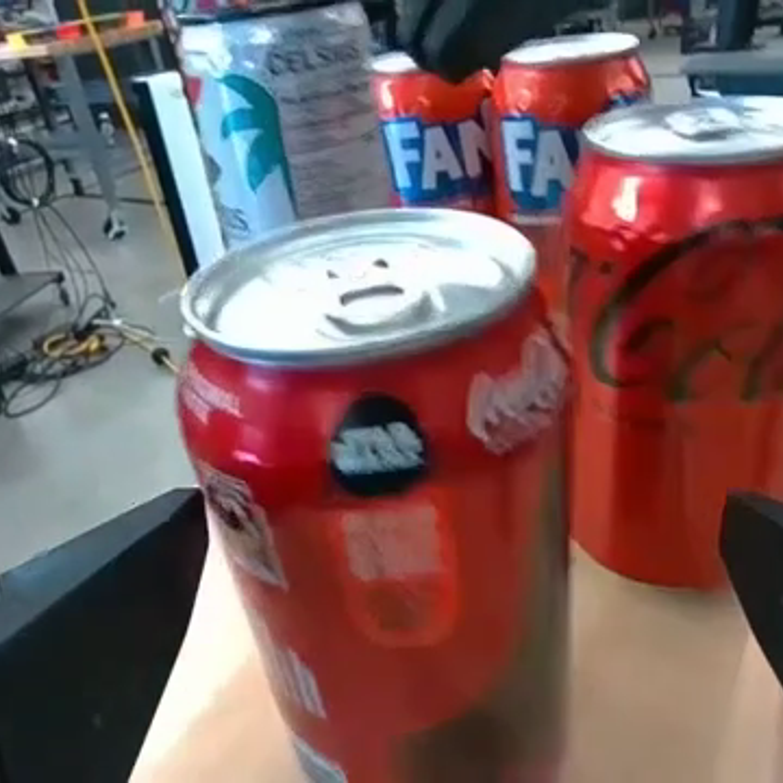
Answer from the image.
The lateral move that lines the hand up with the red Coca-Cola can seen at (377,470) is 1.3 centimetres left.
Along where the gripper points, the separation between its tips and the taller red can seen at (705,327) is 5.0 centimetres.
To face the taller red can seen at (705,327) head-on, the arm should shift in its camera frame up.
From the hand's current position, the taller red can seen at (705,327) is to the right.
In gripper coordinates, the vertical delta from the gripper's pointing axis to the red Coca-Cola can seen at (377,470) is 1.3 centimetres up.
